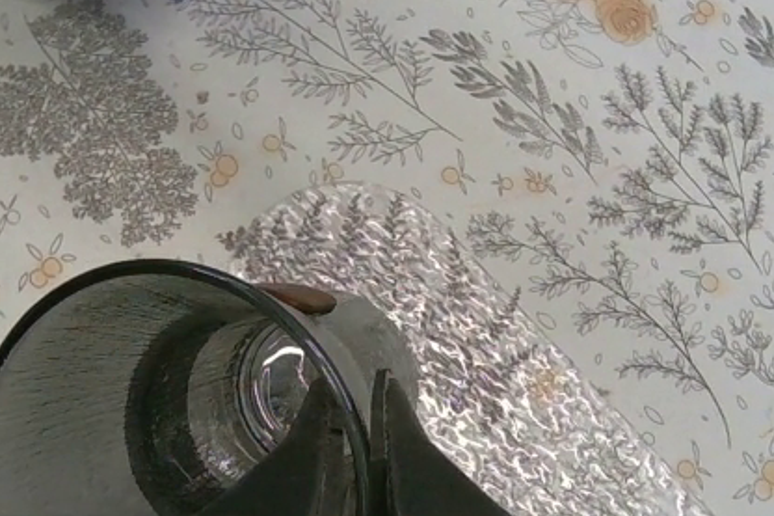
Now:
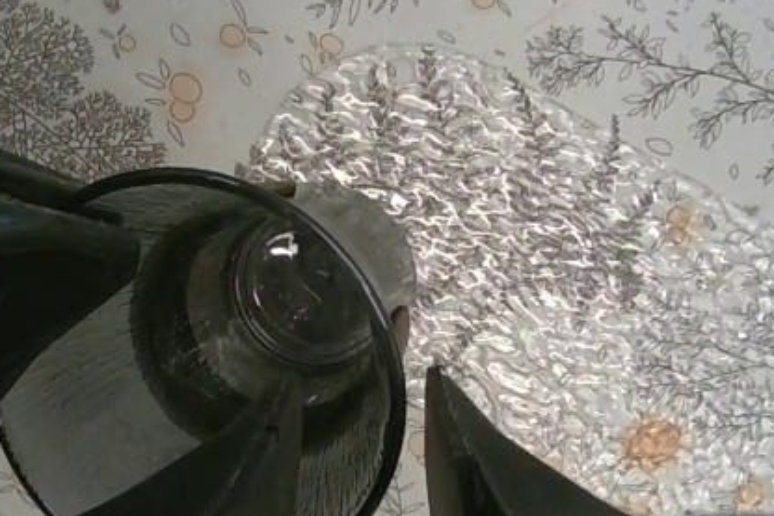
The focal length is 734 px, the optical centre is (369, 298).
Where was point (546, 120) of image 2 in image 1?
[466, 272]
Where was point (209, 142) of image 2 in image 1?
[228, 205]
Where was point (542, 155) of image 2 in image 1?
[455, 296]
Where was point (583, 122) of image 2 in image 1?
[493, 283]
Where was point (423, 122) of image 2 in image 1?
[378, 243]
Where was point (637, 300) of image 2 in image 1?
[493, 427]
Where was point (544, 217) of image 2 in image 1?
[442, 340]
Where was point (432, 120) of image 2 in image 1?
[385, 244]
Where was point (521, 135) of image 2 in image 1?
[446, 276]
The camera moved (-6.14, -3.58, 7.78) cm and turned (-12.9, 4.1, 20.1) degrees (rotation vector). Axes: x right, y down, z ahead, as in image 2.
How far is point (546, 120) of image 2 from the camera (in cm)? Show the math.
Match in image 1: (466, 272)
Lens distortion: small
Corrected for the turn = (466, 272) rotated by (12.9, -4.1, -20.1) degrees = (372, 82)
Disparity in x = 372 − 546 = -174 px
Pixels from centre = 372 − 369 = 3 px
Depth = (focal length × move right − pixels from centre × move ahead) / disparity = (734 × (-6.14) − 3 × 7.78) / (-174) = (-4506.76 − 23.34) / (-174) = -4530.1 / (-174) = 26.0 cm
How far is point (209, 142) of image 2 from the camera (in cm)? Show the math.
Match in image 1: (228, 205)
Lens distortion: small
Corrected for the turn = (228, 205) rotated by (12.9, -4.1, -20.1) degrees = (110, 98)
Disparity in x = 110 − 209 = -99 px
Pixels from centre = 110 − 369 = -259 px
Depth = (focal length × move right − pixels from centre × move ahead) / disparity = (734 × (-6.14) − (-259) × 7.78) / (-99) = (-4506.76 − (-2015.02)) / (-99) = -2491.74 / (-99) = 25.2 cm
